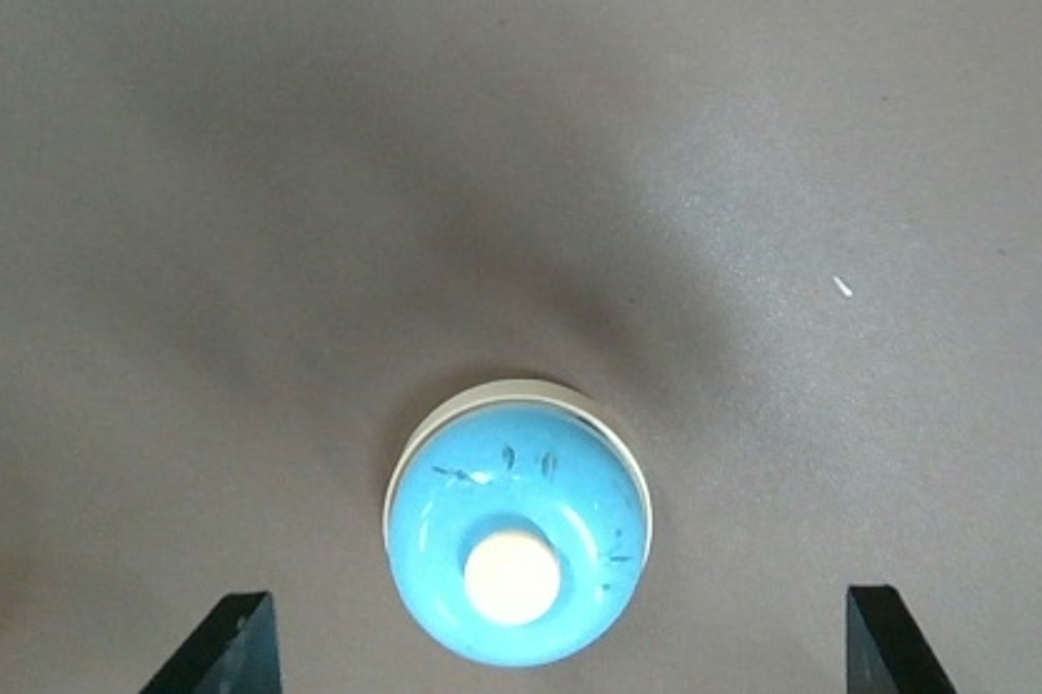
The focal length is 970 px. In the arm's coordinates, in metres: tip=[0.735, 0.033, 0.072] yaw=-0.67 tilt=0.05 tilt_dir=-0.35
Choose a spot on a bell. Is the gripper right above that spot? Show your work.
Bell: pixel (518, 525)
Going straight down, the gripper lands at: (563, 519)
Error right in the image ~ -0.009 m
Error up in the image ~ 0.000 m
Image right, in the arm's axes = (cos(yaw), sin(yaw)) = (cos(-0.67), sin(-0.67)) = (0.784, -0.621)
Image up, in the arm's axes = (-sin(yaw), cos(yaw)) = (0.621, 0.784)
Move = error right * image right + error up * image up = -0.009 * (0.784, -0.621) + 0.000 * (0.621, 0.784) = (-0.007, 0.006) m
Goal = tip + move = (0.735, 0.033) + (-0.007, 0.006) = (0.728, 0.039) m
Distance to move = sqrt((-0.007)**2 + 0.006**2) = 0.009 m
Lined up (within 0.02 m)? 0.009 < 0.02, so yes
